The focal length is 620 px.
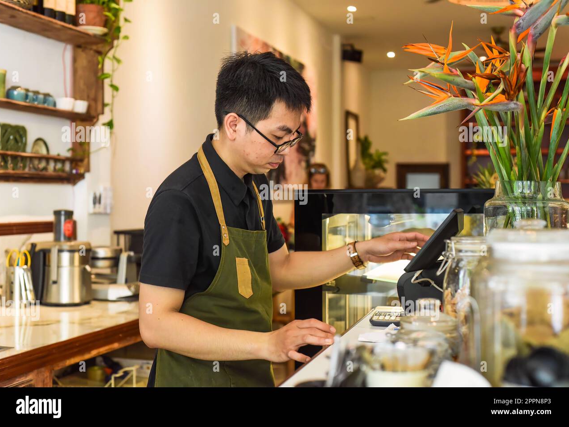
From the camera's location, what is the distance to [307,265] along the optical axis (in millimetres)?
1872

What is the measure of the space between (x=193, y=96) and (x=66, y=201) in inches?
54.8

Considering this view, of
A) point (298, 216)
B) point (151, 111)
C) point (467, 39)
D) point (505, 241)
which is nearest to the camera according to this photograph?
point (505, 241)

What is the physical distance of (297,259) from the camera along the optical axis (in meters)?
1.91

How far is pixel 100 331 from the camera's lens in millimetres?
2393

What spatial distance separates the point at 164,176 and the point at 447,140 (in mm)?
7225

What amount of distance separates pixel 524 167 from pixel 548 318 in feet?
1.75

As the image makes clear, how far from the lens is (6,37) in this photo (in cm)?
286

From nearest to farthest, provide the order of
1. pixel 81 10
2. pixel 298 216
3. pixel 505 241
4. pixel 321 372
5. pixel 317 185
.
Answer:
pixel 505 241 → pixel 321 372 → pixel 298 216 → pixel 81 10 → pixel 317 185

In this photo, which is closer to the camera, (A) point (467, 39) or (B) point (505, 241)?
(B) point (505, 241)

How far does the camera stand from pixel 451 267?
1022 mm

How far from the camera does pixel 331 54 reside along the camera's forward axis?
7806mm

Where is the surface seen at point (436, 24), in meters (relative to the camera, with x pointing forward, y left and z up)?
(7.49, -1.84, 2.29)

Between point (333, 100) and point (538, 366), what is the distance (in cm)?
721

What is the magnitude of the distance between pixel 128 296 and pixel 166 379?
1.53 metres

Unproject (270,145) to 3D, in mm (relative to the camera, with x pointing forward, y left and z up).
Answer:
(1631, 36, 179)

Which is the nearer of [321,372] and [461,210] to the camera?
[321,372]

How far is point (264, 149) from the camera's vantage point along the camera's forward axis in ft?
5.39

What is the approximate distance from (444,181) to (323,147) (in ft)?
12.3

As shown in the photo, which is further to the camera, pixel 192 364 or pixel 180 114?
pixel 180 114

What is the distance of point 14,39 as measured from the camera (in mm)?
2904

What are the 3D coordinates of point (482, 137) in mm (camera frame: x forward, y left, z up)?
(1266, -405, 156)

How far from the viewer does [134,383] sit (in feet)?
8.75
